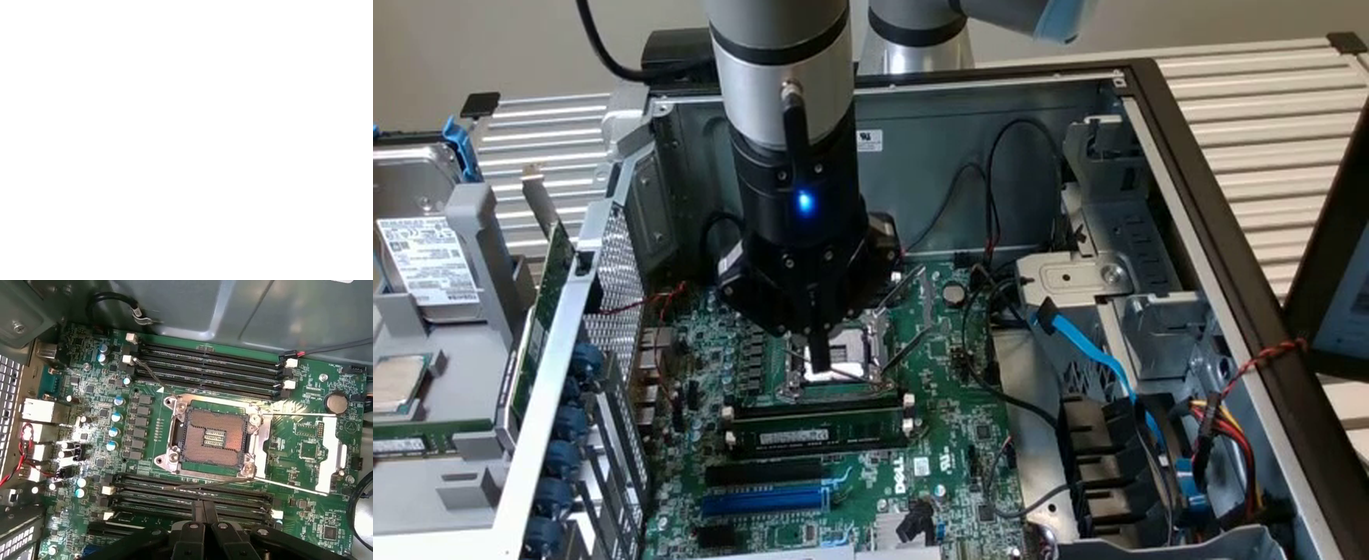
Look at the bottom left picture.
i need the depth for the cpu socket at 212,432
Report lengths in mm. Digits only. 216
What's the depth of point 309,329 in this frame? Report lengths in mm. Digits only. 176
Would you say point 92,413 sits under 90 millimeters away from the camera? no
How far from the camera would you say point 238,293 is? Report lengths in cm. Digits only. 14.9
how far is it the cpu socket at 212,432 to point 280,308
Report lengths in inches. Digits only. 4.5
